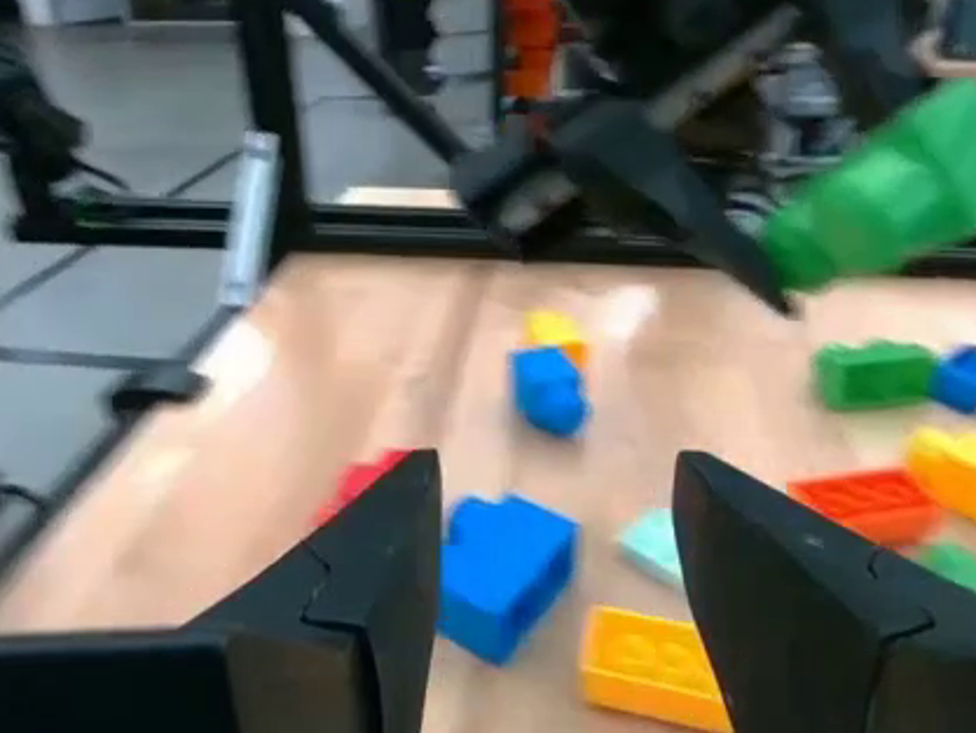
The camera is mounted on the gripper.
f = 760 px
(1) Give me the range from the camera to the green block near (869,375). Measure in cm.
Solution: 45.5cm
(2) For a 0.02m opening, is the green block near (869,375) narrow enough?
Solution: Nope
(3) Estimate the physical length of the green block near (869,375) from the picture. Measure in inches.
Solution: 2.7in
